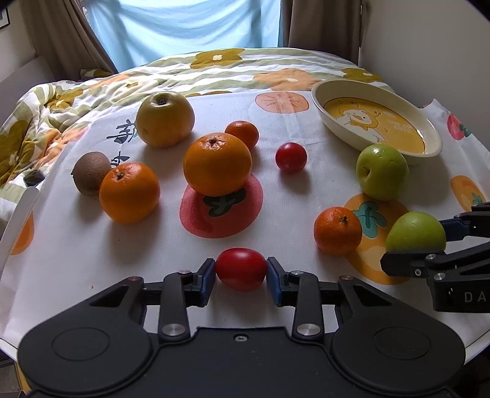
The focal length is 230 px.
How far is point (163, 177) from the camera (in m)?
0.233
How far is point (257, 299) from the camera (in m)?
0.157
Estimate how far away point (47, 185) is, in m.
0.235
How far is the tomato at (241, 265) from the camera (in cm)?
15.2
